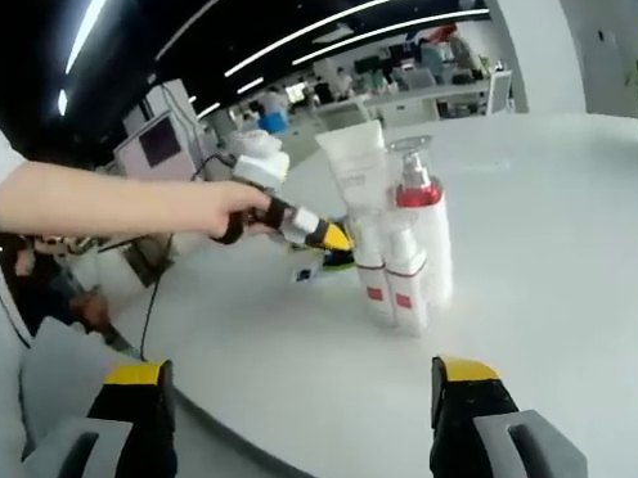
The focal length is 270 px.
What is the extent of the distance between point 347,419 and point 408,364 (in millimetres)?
72

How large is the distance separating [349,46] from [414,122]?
10.438ft

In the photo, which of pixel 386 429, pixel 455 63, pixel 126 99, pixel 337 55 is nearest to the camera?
pixel 386 429

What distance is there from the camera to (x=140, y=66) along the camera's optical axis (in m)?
0.444

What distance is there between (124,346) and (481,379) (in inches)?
21.32

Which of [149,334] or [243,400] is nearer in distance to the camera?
[243,400]

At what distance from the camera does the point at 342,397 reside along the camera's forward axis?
0.690 ft

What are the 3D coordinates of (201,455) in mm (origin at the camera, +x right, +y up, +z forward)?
(-111, -214, 186)

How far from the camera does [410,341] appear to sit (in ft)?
0.782

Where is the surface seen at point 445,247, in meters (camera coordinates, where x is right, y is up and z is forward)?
(0.112, -0.007, 0.223)

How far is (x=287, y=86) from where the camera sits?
4611 mm

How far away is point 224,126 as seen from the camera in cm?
465.0

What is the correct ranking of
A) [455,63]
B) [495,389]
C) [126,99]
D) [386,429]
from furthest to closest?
[455,63], [126,99], [386,429], [495,389]

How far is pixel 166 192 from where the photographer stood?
0.832ft

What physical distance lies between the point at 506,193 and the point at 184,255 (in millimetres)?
746

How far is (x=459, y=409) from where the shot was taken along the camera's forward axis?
6.6 centimetres

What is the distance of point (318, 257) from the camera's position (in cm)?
42.4

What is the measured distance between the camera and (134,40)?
40.5 cm

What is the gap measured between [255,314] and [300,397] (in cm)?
15.8

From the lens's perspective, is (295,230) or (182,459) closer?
(182,459)

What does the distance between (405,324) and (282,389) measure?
0.443 ft

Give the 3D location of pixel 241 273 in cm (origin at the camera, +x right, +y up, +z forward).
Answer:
(-13.9, -6.1, 47.4)
